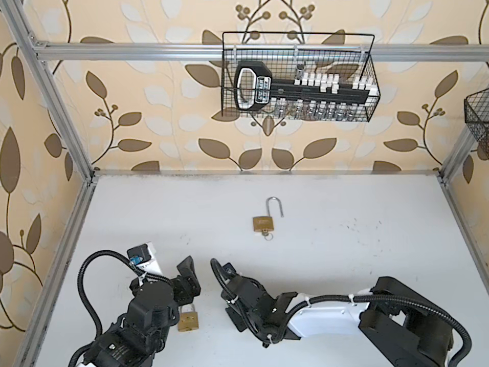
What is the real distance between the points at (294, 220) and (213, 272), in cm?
45.2
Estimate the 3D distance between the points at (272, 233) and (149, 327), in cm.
54.8
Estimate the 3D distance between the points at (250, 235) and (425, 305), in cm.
64.4
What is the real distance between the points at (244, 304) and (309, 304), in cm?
14.9
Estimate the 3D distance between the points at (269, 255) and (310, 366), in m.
0.310
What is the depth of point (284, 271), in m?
0.998
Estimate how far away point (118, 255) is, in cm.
66.9
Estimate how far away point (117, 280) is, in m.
0.680
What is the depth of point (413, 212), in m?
1.121
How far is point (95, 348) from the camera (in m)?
0.563
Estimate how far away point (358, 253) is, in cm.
104.2
